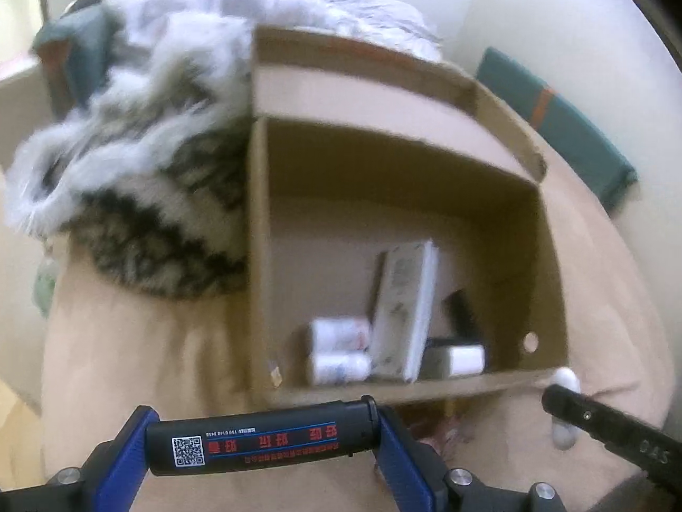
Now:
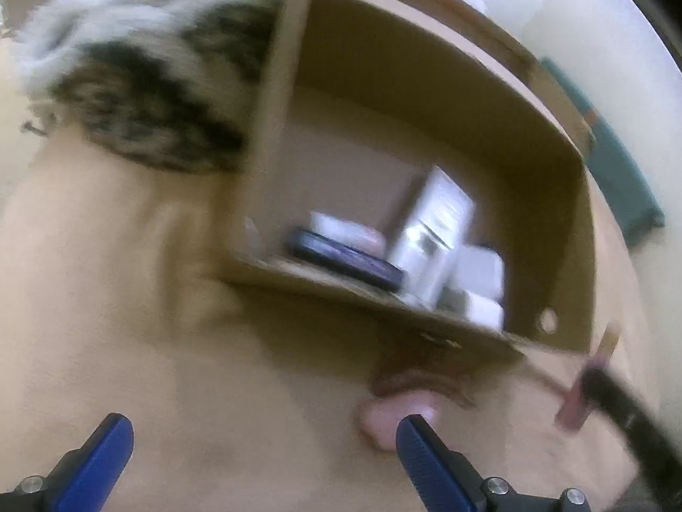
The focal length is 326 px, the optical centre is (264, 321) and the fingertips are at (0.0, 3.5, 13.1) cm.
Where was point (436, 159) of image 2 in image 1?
[402, 227]
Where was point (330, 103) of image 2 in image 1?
[301, 206]
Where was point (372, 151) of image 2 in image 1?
[346, 240]
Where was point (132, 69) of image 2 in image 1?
[128, 214]
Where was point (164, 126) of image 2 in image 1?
[167, 261]
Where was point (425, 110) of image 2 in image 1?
[385, 188]
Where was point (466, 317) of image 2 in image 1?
[449, 373]
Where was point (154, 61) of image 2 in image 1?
[147, 207]
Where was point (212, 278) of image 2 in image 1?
[243, 390]
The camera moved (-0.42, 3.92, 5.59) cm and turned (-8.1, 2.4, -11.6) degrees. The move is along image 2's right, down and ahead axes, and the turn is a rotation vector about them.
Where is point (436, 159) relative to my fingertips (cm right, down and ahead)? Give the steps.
Same point in image 1: (402, 227)
Lens distortion: too large to triangulate
Depth ≈ 23.9 cm
Right of the camera ≈ 15.6 cm
Down from the camera ≈ -14.6 cm
Offset = (right, down, depth) - fingertips = (15.6, -14.6, 23.9) - (0.0, 3.5, 13.1) = (15.6, -18.1, 10.8) cm
Would the fingertips close on that exact spot? no
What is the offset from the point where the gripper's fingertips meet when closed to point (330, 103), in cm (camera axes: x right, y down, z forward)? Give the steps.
Same point in image 1: (301, 206)
Lens distortion: too large to triangulate
Depth ≈ 22.1 cm
Right of the camera ≈ 5.4 cm
Down from the camera ≈ -18.0 cm
Offset = (right, down, depth) - fingertips = (5.4, -18.0, 22.1) - (0.0, 3.5, 13.1) = (5.4, -21.5, 9.0) cm
Would the fingertips close on that exact spot? no
